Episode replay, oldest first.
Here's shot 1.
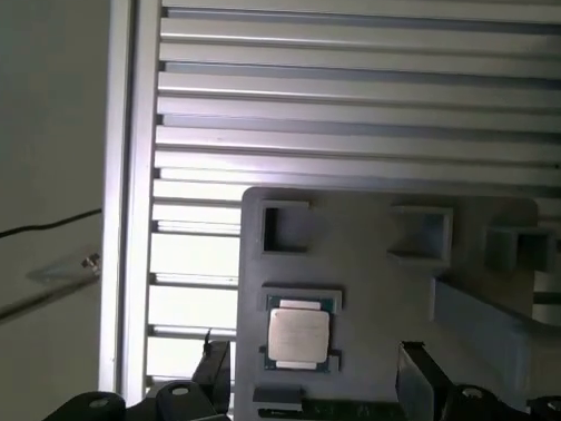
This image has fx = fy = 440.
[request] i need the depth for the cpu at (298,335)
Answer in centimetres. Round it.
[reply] Approx. 31 cm
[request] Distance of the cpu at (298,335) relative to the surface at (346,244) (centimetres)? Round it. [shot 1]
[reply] Approx. 7 cm
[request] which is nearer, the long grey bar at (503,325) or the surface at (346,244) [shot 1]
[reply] The long grey bar at (503,325)
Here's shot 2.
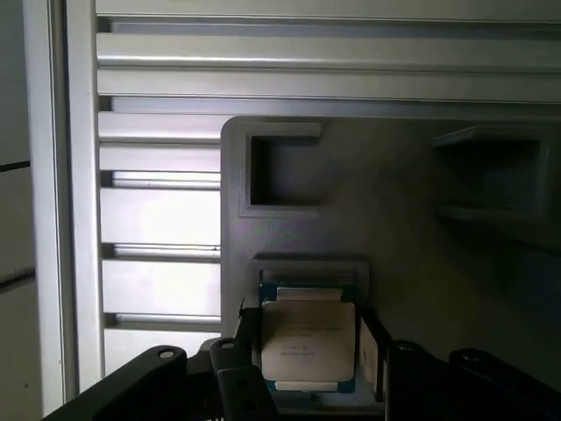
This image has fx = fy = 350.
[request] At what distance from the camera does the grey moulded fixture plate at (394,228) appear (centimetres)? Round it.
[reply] Approx. 18 cm
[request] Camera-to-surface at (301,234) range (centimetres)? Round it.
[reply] Approx. 18 cm
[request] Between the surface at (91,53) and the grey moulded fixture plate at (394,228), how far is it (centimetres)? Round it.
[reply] Approx. 18 cm
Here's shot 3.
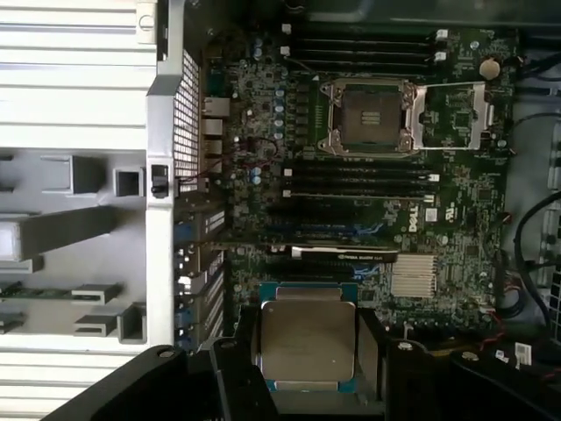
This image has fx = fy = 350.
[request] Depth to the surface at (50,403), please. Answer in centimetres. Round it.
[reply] Approx. 41 cm
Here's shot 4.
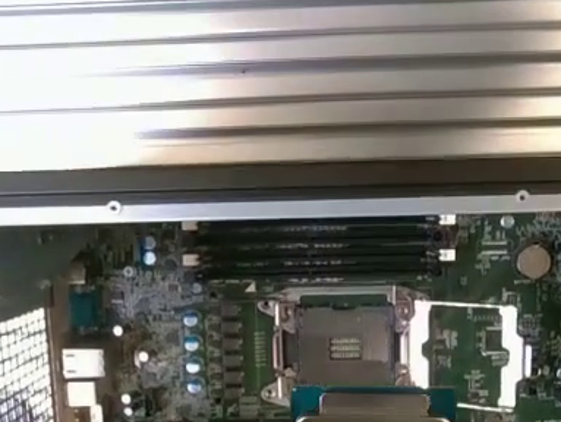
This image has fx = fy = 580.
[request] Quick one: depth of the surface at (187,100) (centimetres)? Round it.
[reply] Approx. 20 cm
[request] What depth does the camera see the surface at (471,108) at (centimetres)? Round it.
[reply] Approx. 19 cm
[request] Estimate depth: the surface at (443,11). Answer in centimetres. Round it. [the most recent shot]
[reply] Approx. 19 cm
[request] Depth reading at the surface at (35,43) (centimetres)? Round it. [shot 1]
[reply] Approx. 118 cm
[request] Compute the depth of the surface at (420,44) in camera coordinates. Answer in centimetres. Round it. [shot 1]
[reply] Approx. 32 cm
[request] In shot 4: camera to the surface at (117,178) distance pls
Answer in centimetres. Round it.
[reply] Approx. 20 cm
